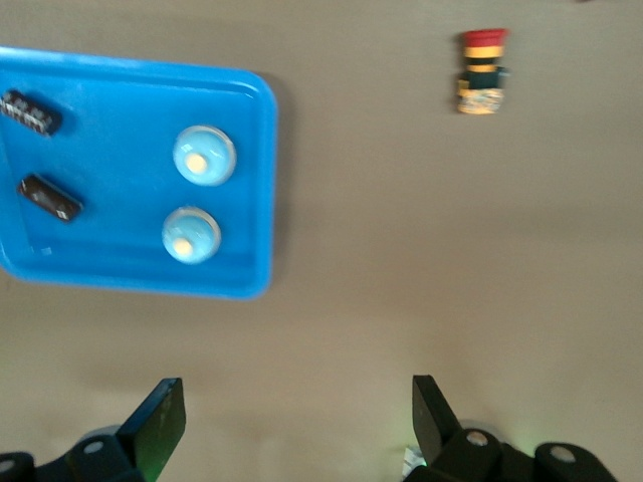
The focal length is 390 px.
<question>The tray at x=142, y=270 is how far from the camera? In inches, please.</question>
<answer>19</answer>
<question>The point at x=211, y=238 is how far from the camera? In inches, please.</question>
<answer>18</answer>
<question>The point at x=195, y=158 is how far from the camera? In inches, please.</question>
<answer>16</answer>
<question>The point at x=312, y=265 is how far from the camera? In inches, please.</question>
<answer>20</answer>
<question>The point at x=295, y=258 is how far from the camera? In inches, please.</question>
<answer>19</answer>
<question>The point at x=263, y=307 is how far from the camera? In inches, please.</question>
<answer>21</answer>
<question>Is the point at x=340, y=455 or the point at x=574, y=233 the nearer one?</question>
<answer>point at x=574, y=233</answer>
